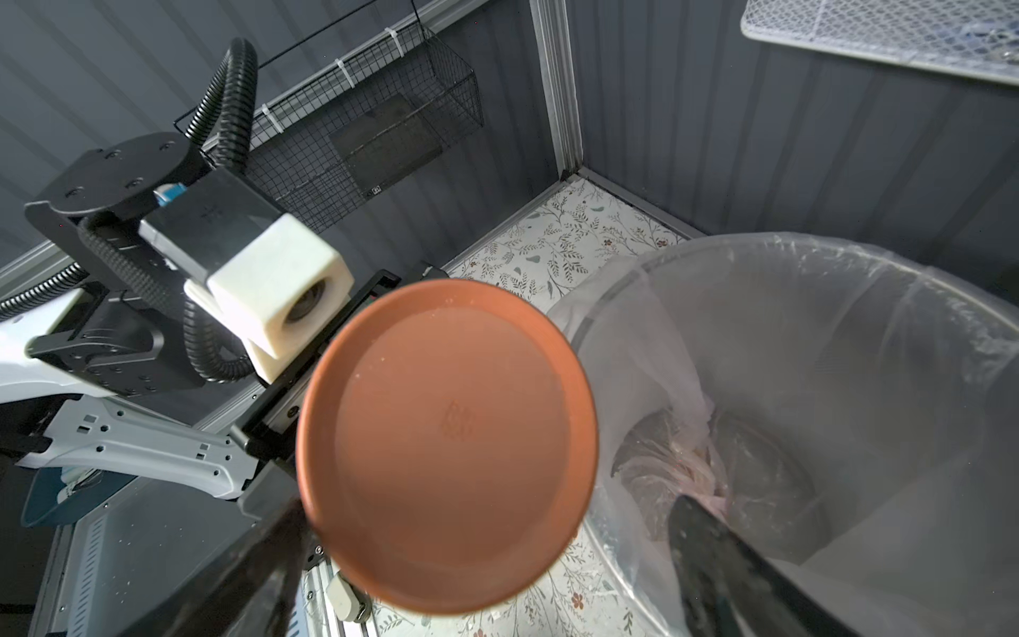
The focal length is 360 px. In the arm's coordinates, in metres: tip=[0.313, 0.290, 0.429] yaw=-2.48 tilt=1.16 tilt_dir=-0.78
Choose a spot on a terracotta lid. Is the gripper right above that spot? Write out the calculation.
Terracotta lid: pixel (447, 432)
Where the gripper would land: (496, 516)
Offset right in the image: about -0.008 m
Offset up in the image: about 0.016 m
Image right, in the arm's axes = (cos(yaw), sin(yaw)) = (cos(-2.48), sin(-2.48)) = (-0.789, -0.614)
Image up, in the arm's axes = (-sin(yaw), cos(yaw)) = (0.614, -0.789)
Move = offset right * image right + offset up * image up = -0.008 * (-0.789, -0.614) + 0.016 * (0.614, -0.789) = (0.016, -0.008) m
Target = tip + move = (0.313, 0.290) + (0.016, -0.008) = (0.329, 0.282) m
Length of the move = sqrt(0.016^2 + (-0.008)^2) = 0.018 m
Lined up (within 0.02 m)? 0.018 < 0.02, so yes
